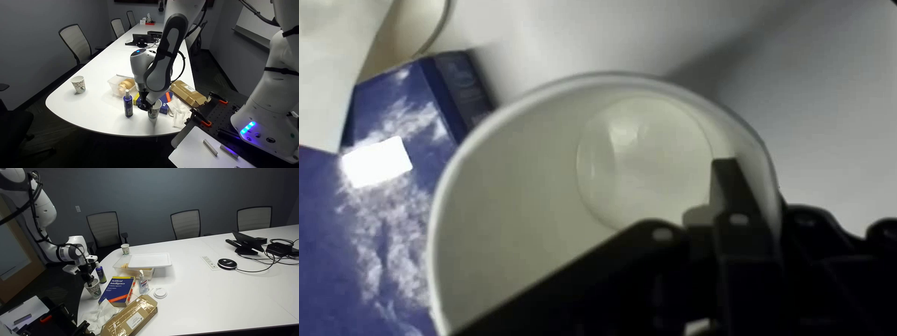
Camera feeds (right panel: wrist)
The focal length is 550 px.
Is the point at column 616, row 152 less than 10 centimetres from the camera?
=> no
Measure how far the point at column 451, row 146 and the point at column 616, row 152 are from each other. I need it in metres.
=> about 0.064 metres
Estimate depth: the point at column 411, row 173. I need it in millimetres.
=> about 225 millimetres
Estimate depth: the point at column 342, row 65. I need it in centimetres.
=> about 22.3 centimetres
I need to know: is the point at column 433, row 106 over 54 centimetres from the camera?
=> no
